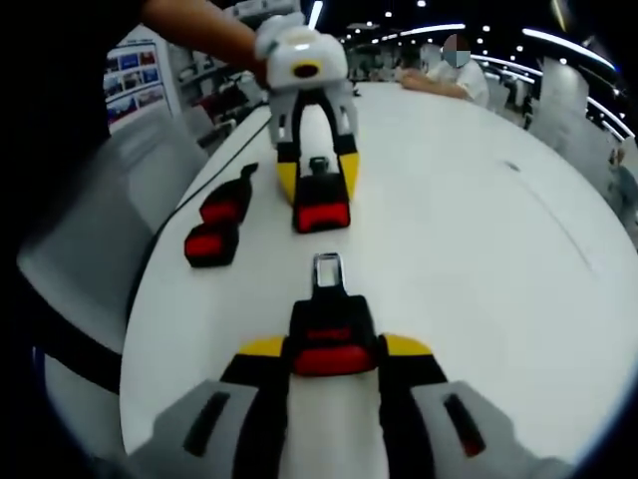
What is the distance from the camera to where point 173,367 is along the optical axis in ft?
0.381

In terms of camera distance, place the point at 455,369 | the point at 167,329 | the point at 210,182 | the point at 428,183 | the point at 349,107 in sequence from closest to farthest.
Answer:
the point at 455,369, the point at 167,329, the point at 349,107, the point at 428,183, the point at 210,182

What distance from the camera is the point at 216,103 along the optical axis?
5.528ft

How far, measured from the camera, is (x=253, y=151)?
38.0 centimetres

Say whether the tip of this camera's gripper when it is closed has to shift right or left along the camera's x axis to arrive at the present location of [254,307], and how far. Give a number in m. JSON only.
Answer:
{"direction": "left", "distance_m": 0.060}

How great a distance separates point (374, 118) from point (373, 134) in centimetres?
14.1

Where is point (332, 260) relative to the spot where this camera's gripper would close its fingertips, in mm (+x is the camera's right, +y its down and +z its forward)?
(2, -47, 50)

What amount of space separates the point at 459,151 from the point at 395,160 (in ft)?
0.519

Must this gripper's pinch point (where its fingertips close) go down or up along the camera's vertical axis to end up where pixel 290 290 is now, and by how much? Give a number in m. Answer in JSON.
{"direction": "up", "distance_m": 0.024}

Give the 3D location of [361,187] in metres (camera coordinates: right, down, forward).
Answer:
(0.044, -0.068, 0.247)

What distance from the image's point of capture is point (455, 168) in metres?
0.270

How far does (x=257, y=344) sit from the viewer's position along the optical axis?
90mm

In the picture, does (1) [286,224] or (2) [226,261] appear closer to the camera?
(2) [226,261]

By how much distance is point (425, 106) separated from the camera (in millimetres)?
598

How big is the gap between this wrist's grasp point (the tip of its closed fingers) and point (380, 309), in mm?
42

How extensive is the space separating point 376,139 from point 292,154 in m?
0.226

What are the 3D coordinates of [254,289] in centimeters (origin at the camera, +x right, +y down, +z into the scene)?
(-5.9, 3.8, 16.4)

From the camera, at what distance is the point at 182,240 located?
8.61 inches

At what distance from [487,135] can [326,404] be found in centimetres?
68.6

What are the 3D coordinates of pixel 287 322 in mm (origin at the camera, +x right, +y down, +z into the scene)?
(-27, 58, 143)

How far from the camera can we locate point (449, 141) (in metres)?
0.349

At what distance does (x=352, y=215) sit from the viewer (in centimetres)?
21.4

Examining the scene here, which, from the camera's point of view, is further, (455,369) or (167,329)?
(167,329)

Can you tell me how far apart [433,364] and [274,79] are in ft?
0.773

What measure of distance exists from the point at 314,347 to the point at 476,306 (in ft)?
0.420

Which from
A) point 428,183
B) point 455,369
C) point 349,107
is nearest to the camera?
point 455,369

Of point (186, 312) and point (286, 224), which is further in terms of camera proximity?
point (286, 224)
